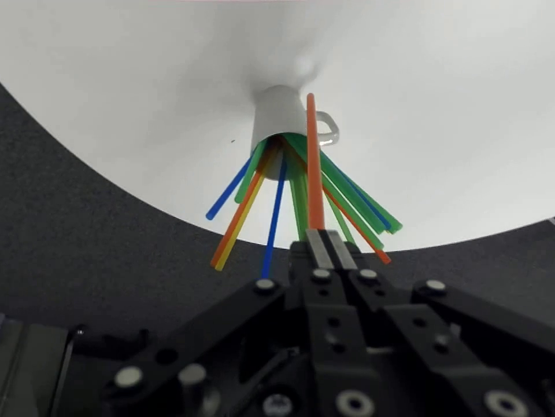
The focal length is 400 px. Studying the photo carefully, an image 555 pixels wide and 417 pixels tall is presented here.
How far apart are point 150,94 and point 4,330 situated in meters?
3.079

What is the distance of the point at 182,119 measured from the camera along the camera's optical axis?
22.16 inches

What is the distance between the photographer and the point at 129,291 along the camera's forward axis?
2542 millimetres

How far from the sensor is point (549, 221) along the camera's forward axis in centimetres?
228.4

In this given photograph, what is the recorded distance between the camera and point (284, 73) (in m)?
0.521

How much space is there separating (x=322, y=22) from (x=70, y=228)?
1.884 meters

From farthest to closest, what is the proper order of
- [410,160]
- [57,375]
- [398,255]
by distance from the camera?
1. [57,375]
2. [398,255]
3. [410,160]

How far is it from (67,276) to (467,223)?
2279 mm

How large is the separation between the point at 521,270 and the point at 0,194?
302.1 centimetres

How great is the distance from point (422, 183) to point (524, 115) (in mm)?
178

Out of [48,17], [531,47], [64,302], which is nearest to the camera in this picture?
[48,17]

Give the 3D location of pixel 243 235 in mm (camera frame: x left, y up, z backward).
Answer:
(70, -55, -810)

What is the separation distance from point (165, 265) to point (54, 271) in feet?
2.213

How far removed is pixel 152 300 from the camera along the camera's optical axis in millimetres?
2672

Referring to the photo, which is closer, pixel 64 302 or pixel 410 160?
pixel 410 160

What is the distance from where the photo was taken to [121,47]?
1.540 ft

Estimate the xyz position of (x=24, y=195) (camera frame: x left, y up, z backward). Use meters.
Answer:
(1.164, 0.060, -1.731)

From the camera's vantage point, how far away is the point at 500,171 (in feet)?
2.355

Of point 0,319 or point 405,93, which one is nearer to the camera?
point 405,93

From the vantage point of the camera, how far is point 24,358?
276.4cm

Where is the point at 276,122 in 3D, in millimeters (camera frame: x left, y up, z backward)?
(2, 102, -472)

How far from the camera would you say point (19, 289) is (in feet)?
7.953

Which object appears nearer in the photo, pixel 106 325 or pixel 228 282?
pixel 228 282
